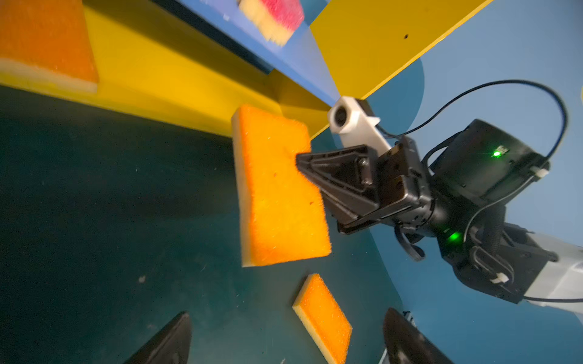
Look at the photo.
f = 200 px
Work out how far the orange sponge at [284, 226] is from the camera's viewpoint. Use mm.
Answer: 151
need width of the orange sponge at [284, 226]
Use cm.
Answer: 6.0
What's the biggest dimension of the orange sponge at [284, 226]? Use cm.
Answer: 11.3
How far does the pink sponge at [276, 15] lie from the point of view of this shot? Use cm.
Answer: 21.0
